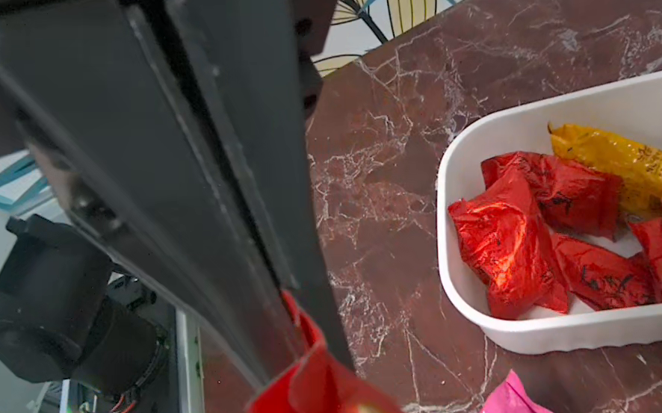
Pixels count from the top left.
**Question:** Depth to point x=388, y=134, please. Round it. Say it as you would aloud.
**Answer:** fifty centimetres

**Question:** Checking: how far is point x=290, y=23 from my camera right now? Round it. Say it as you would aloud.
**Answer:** ten centimetres

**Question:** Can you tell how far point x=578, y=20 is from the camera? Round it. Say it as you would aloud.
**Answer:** forty-seven centimetres

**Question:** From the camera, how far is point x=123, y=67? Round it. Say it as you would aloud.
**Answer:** eight centimetres

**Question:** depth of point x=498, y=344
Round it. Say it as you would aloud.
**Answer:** thirty-three centimetres

